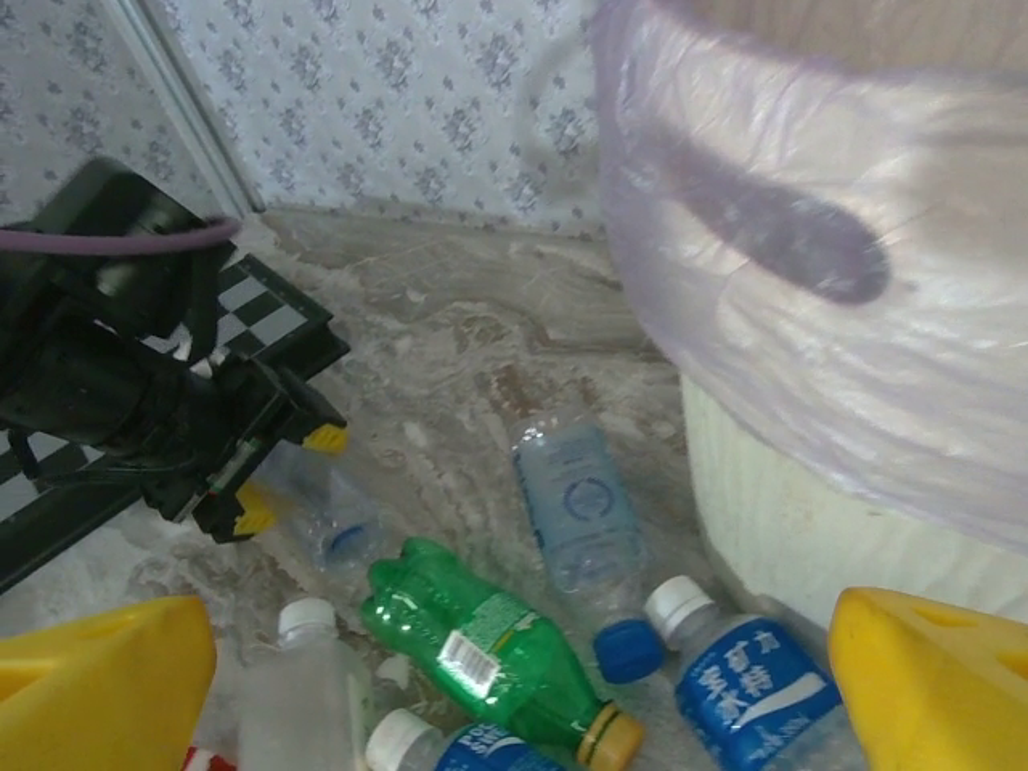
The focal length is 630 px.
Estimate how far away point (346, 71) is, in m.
0.637
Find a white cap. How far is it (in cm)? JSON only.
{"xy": [677, 598], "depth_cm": 31.1}
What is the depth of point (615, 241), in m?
0.227
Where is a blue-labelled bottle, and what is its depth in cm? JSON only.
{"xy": [572, 489], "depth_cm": 35.4}
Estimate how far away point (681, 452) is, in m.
0.427
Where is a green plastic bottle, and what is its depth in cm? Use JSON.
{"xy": [501, 659], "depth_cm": 29.4}
